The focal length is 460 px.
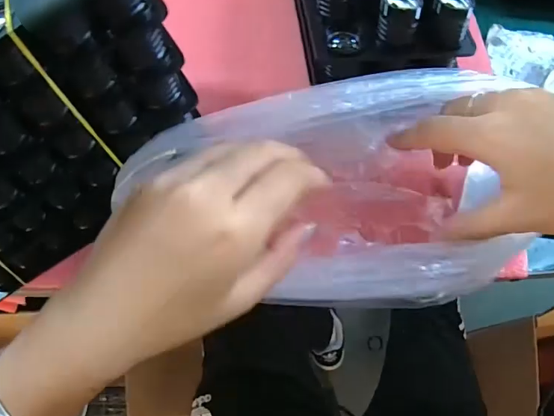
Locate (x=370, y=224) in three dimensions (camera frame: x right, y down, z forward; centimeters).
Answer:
(5.7, 1.0, 27.7)

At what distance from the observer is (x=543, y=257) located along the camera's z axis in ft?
0.895

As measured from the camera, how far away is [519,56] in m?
0.342

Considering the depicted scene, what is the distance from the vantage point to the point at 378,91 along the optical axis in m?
0.224

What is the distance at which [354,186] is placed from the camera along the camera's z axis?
0.278m

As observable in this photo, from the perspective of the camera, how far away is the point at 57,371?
0.602ft

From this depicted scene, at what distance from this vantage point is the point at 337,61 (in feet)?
0.855

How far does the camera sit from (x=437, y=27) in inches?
9.73

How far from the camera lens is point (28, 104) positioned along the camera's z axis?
18.9 centimetres

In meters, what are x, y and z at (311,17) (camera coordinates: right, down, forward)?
(0.021, -0.117, 0.267)

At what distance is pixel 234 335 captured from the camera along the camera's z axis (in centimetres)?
57.9

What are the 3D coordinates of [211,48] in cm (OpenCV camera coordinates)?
(-5.1, -12.5, 34.4)
